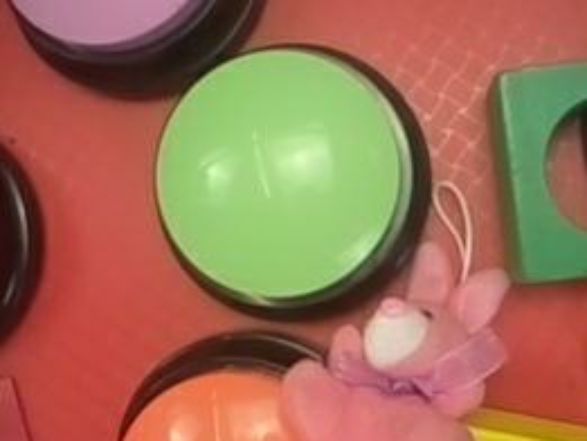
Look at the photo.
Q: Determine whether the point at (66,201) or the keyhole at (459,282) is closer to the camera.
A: I'd need a view that shows the keyhole, and this one doesn't.
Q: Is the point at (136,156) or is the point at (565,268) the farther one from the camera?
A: The point at (136,156)
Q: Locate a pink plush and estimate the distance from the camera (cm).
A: (399,403), 18.9 centimeters
